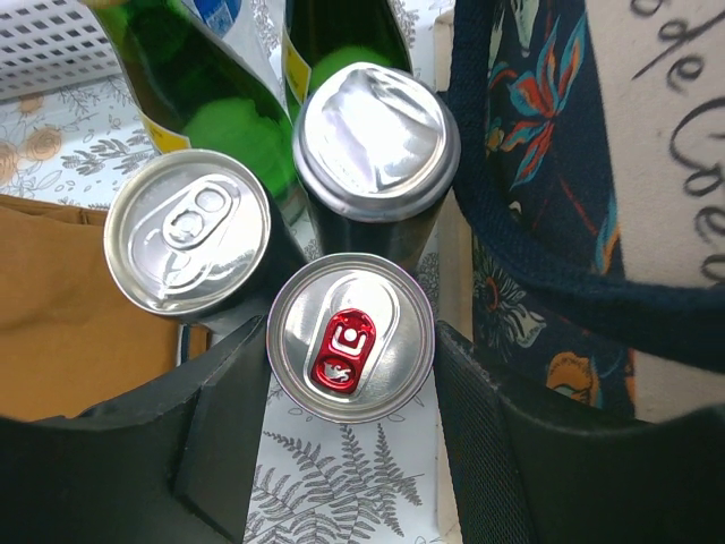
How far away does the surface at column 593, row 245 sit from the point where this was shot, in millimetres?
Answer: 125 millimetres.
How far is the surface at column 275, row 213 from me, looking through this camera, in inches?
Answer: 5.6 inches.
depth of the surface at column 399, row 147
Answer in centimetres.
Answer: 13.8 centimetres.
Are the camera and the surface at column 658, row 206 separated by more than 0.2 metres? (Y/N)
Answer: N.
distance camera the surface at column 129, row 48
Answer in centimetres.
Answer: 14.9 centimetres.
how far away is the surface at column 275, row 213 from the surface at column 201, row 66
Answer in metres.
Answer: 0.073 metres.
